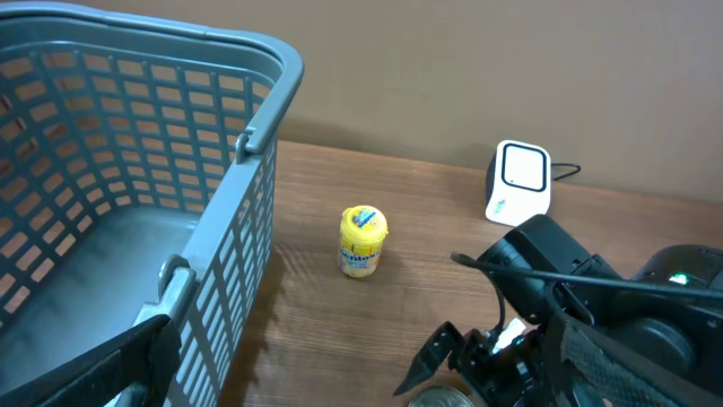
The camera is separated from the can located at (363, 231) by 0.435 metres.
From the image, the width of the can located at (363, 231) is estimated at 0.052 metres.
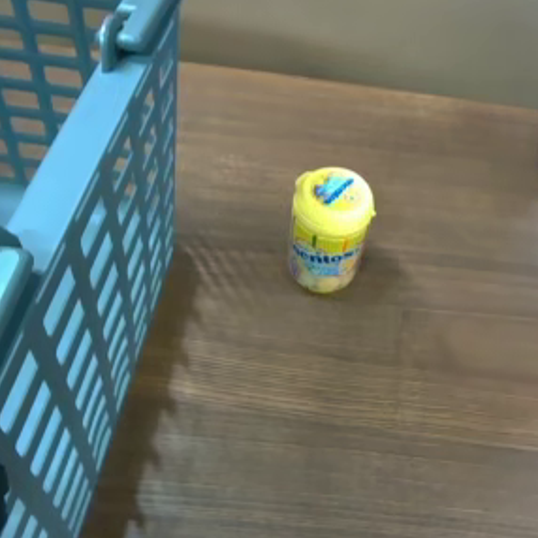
The camera is separated from the can by 0.421 metres.
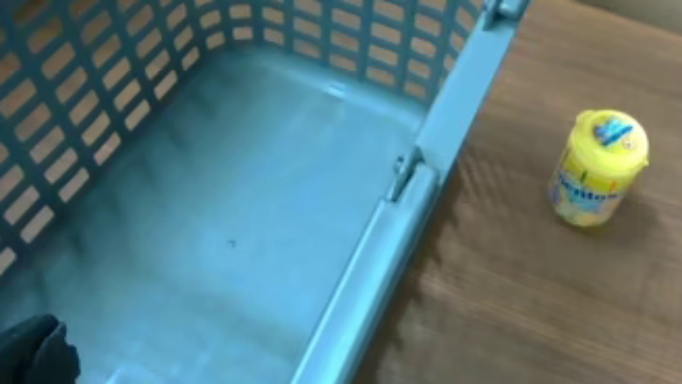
The camera is separated from the can by 0.481 metres.
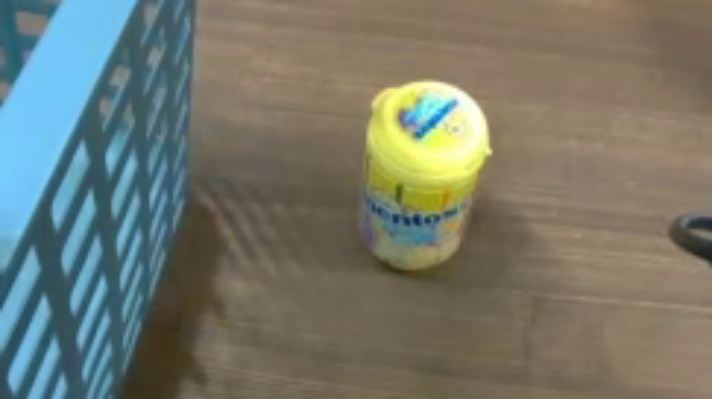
The camera is separated from the can located at (426, 142) by 0.434 metres.
